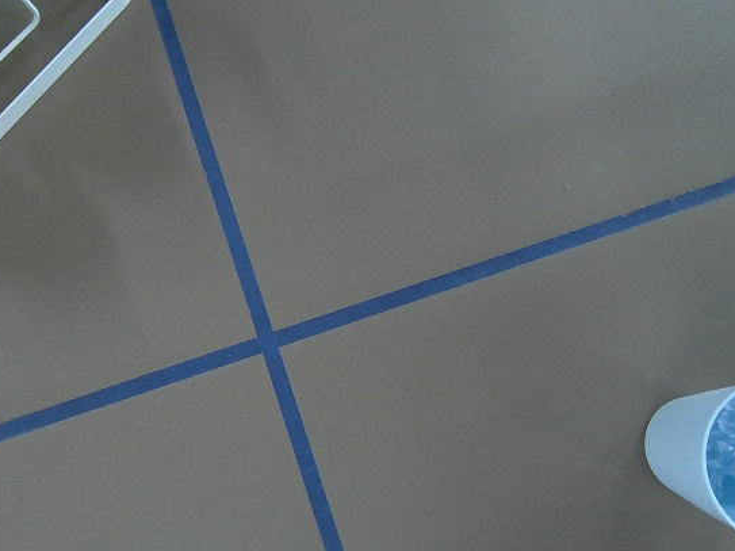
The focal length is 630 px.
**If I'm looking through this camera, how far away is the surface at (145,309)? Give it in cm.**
37.9

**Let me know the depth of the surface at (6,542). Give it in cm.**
35.6

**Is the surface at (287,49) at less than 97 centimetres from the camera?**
Yes

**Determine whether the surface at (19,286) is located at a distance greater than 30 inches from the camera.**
No

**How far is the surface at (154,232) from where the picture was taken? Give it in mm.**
386

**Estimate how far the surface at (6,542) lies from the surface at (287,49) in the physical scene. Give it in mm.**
340

